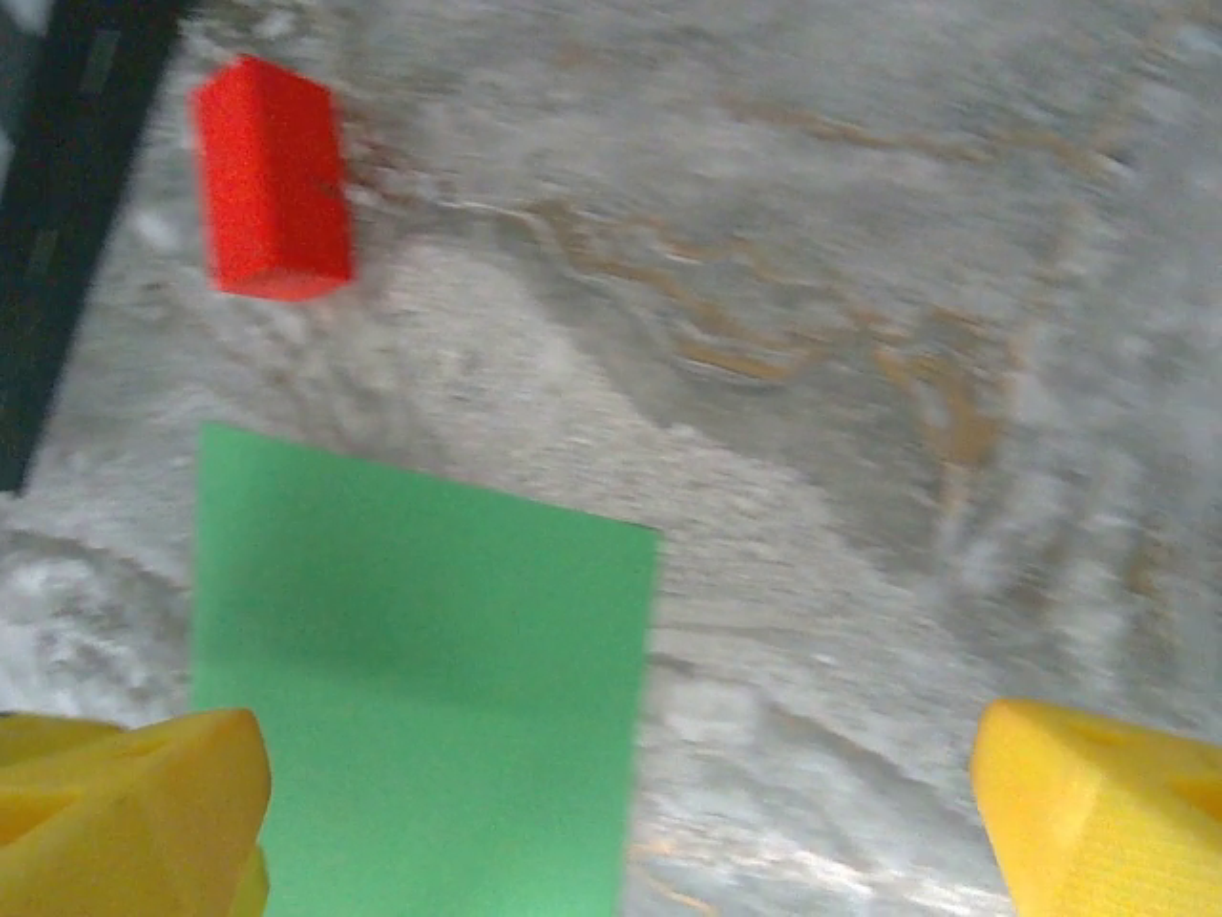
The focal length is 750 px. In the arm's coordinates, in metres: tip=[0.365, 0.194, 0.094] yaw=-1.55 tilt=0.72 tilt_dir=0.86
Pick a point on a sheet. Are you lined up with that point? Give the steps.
Sheet: pixel (422, 669)
Where the gripper would land if lowered straight down: (816, 627)
Error right in the picture: about -0.118 m
Error up in the picture: about -0.024 m
Picture right, in the arm's axes = (cos(yaw), sin(yaw)) = (cos(-1.55), sin(-1.55)) = (0.021, -1.000)
Picture up, in the arm's axes = (-sin(yaw), cos(yaw)) = (1.000, 0.021)
Move = error right * picture right + error up * picture up = -0.118 * (0.021, -1.000) + (-0.024) * (1.000, 0.021) = (-0.026, 0.117) m
New position = tip + move = (0.365, 0.194) + (-0.026, 0.117) = (0.339, 0.311) m
Distance to move = sqrt((-0.026)^2 + 0.117^2) = 0.120 m
Lined up (within 0.02 m)? 0.120 >= 0.02, so no
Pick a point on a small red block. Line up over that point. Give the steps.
Small red block: pixel (273, 176)
Where the gripper would land if lowered straight down: (816, 627)
Error right in the picture: about -0.138 m
Error up in the picture: about 0.117 m
Picture right, in the arm's axes = (cos(yaw), sin(yaw)) = (cos(-1.55), sin(-1.55)) = (0.021, -1.000)
Picture up, in the arm's axes = (-sin(yaw), cos(yaw)) = (1.000, 0.021)
Move = error right * picture right + error up * picture up = -0.138 * (0.021, -1.000) + 0.117 * (1.000, 0.021) = (0.114, 0.140) m
New position = tip + move = (0.365, 0.194) + (0.114, 0.140) = (0.479, 0.334) m
Distance to move = sqrt(0.114^2 + 0.140^2) = 0.181 m
Lined up before the move (within 0.02 m)? 0.181 >= 0.02, so no
